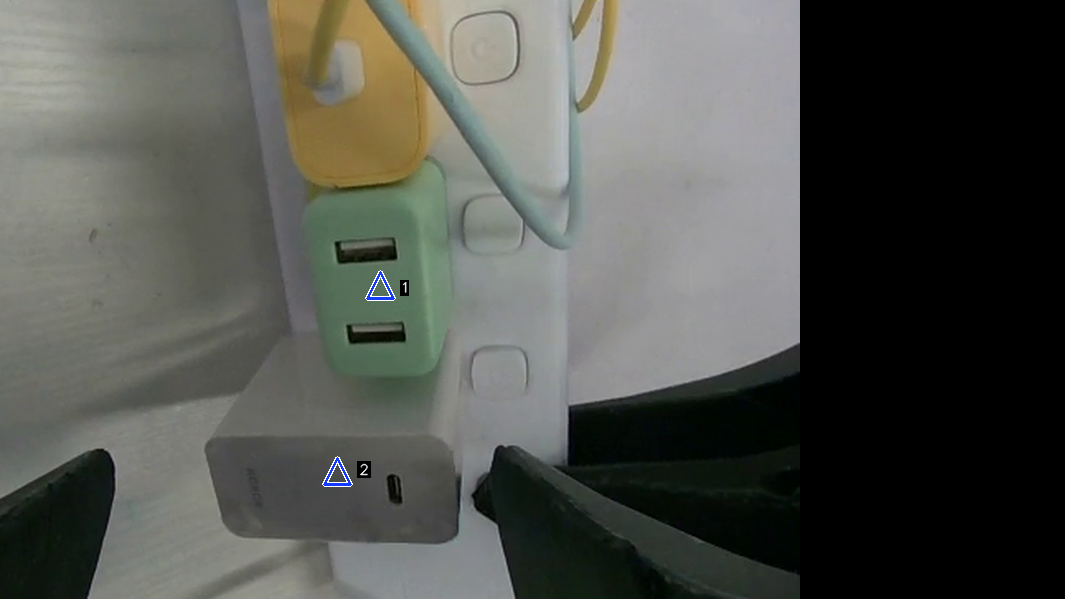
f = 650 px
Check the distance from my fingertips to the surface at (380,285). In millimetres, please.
around 45 mm
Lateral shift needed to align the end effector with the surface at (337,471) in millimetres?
right 8 mm
